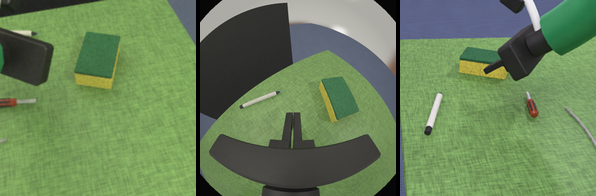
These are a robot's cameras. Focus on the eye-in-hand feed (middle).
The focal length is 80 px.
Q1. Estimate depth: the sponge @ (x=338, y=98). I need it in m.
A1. 0.142 m

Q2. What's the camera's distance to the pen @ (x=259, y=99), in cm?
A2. 17.6 cm

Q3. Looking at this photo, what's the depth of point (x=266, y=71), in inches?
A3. 22.1 in

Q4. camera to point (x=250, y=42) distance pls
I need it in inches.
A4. 12.1 in

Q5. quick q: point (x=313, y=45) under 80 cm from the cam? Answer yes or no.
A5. No

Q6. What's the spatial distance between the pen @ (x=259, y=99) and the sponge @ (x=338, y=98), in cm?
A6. 18.0 cm

